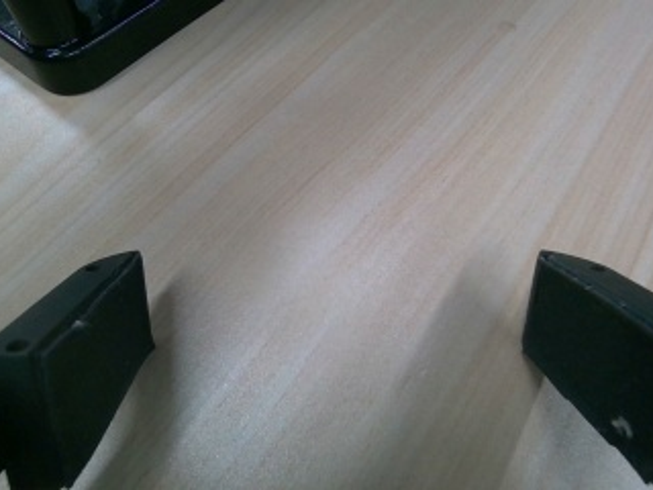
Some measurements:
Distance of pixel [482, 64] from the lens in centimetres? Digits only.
14.8
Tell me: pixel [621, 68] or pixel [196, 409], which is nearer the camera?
pixel [196, 409]
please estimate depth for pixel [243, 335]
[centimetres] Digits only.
10.0
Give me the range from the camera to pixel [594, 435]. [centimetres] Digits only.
9.7
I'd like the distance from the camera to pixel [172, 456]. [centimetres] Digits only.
8.8
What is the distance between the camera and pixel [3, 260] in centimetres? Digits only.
10.4
